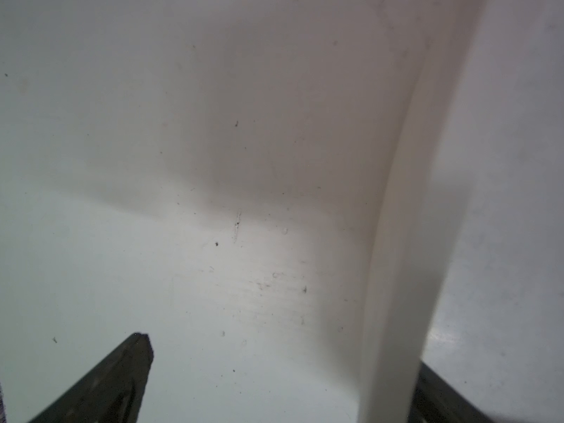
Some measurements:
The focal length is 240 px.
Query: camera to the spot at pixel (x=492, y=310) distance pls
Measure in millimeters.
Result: Its depth is about 134 millimeters.
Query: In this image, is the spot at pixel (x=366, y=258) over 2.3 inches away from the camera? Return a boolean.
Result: true
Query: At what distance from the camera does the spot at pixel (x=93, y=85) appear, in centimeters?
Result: Roughly 12.0 centimeters.
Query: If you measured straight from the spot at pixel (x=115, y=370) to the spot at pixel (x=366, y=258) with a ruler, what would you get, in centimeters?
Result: Roughly 11.7 centimeters.
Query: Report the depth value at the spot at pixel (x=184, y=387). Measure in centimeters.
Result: The spot at pixel (x=184, y=387) sits about 16.3 centimeters away.
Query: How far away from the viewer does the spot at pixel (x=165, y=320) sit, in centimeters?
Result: Roughly 15.1 centimeters from the viewpoint.
